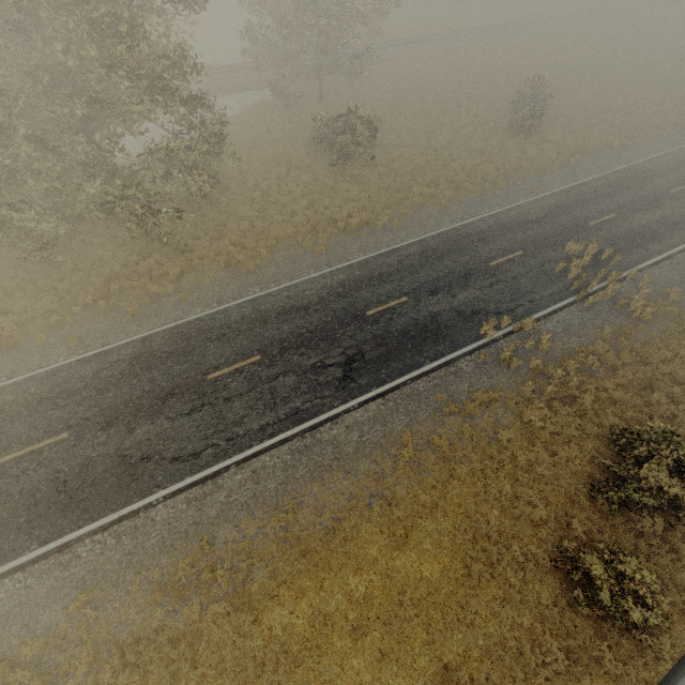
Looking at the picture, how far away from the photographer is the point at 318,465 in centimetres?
1218

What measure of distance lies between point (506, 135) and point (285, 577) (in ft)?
108

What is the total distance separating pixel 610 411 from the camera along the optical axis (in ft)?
44.3

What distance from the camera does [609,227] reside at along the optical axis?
1969 cm

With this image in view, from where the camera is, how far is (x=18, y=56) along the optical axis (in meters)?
12.2

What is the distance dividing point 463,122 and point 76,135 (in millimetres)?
27142

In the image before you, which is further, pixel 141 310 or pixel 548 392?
pixel 141 310

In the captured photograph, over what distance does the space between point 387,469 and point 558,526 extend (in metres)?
5.66

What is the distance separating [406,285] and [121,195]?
13.5m

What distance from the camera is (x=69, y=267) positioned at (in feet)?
58.5

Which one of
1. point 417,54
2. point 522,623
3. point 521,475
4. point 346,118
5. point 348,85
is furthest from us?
point 417,54

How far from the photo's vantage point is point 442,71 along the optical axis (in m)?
34.1

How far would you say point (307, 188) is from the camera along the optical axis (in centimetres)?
2270

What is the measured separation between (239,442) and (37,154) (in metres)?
14.7

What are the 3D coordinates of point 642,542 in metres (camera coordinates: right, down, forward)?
(9.41, 6.26, 10.73)

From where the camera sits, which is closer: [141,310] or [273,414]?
[273,414]

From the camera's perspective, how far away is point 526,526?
11.1m

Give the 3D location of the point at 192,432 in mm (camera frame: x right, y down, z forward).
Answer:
(-5547, 3336, 12633)

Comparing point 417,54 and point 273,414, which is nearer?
point 273,414

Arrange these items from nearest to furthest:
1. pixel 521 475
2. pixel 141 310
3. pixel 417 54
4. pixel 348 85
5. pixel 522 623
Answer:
pixel 522 623 → pixel 521 475 → pixel 141 310 → pixel 348 85 → pixel 417 54
